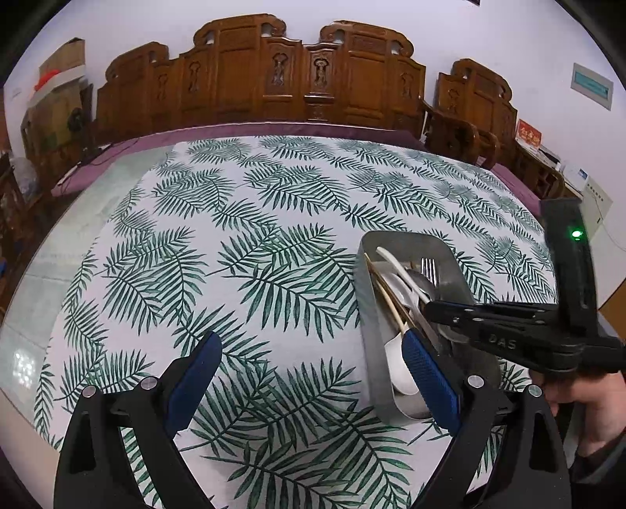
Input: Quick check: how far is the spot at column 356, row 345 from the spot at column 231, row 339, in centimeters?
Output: 13.0cm.
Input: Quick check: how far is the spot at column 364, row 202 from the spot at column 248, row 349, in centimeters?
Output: 31.6cm.
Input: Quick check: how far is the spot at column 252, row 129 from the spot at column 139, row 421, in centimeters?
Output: 121.6cm.
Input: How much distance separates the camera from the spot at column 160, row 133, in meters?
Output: 1.036m.
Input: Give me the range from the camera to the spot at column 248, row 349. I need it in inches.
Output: 8.9in.
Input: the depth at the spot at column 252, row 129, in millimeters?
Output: 1004mm.
